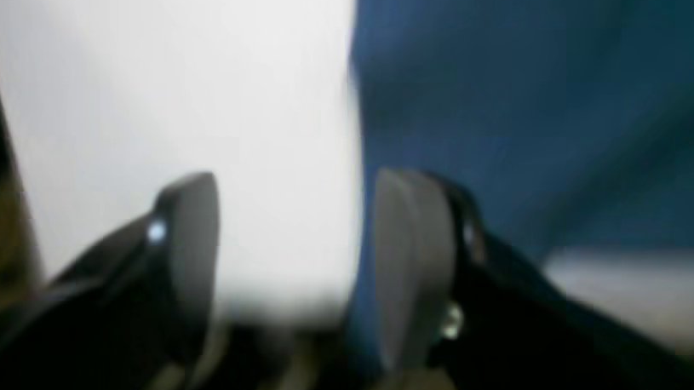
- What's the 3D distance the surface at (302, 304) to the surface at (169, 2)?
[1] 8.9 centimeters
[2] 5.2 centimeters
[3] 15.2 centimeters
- 3
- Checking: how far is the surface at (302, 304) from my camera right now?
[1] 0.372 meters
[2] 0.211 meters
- 2
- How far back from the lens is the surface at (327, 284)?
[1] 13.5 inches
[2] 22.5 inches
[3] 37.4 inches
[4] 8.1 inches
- 4
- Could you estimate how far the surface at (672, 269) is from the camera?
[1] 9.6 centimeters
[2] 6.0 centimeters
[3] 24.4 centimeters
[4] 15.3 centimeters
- 4
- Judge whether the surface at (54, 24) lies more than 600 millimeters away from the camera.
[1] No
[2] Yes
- 1
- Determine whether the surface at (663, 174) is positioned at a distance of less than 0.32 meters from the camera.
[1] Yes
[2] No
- 1
